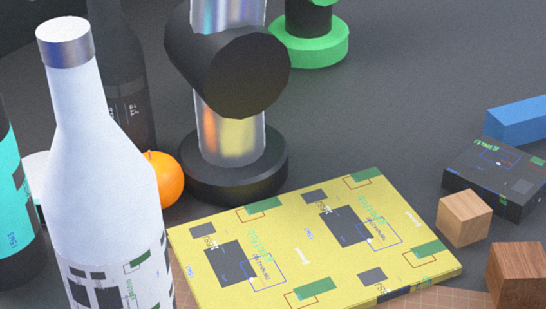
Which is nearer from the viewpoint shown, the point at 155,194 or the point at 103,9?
the point at 155,194

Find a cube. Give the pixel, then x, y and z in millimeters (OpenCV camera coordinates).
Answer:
(463,218), at (175, 59, 663)

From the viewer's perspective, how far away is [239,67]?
642 mm

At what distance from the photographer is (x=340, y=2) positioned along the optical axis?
43.05 inches

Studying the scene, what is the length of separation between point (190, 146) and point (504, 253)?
0.331m

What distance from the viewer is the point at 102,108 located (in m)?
0.433

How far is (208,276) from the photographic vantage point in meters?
0.646

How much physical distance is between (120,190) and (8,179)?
19.5 cm

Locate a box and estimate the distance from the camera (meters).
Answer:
(498,177), 0.720 meters

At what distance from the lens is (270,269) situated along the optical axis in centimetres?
65.1

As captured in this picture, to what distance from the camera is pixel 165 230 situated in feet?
2.330

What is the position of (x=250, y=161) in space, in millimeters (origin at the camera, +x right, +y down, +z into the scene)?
(-23, 8, 732)

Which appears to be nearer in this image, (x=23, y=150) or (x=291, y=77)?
(x=23, y=150)

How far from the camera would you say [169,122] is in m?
0.855

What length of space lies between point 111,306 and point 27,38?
2.050ft

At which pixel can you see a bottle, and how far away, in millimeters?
(98, 187), 441 millimeters

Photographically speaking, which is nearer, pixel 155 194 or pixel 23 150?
pixel 155 194

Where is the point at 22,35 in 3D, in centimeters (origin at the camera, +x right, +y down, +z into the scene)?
(-34.6, -16.5, 100.0)

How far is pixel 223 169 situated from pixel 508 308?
0.298m

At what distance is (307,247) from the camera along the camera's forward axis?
671 mm
